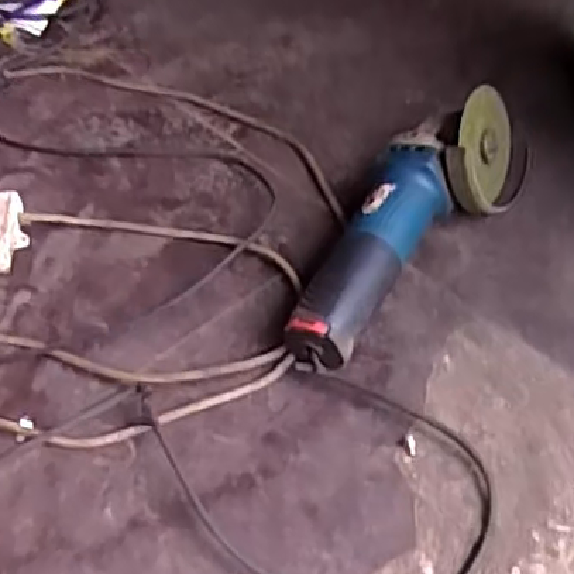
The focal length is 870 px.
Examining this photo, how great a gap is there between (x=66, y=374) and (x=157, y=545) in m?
0.173

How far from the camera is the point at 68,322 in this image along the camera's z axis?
2.402ft

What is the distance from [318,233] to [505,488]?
11.43 inches

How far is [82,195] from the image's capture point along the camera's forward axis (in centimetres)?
85.9

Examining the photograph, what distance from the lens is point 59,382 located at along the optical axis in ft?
2.280

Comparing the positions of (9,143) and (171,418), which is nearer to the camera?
(171,418)

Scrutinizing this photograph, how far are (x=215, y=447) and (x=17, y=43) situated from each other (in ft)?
2.213

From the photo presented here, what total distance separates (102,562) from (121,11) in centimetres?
77.2

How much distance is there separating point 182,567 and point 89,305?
0.872 ft

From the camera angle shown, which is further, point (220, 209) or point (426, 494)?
point (220, 209)

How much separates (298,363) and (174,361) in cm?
10.0

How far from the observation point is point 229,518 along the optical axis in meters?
0.601

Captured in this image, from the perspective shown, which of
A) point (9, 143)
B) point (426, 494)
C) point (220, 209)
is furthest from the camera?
point (9, 143)

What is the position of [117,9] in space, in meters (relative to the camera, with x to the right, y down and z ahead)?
(-0.224, -0.368, 1.126)

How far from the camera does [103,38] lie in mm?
1069

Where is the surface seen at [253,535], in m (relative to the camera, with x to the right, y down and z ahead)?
(-0.023, 0.167, 0.594)

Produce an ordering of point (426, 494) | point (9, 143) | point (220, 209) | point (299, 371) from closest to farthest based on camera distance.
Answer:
point (426, 494) < point (299, 371) < point (220, 209) < point (9, 143)

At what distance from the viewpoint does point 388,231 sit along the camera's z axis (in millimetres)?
737

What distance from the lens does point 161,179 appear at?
878mm

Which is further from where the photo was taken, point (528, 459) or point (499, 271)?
point (499, 271)

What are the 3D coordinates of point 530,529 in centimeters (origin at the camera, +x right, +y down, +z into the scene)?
(15.8, 15.7, 58.0)

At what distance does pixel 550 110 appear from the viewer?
918 millimetres

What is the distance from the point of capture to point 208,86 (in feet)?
3.440
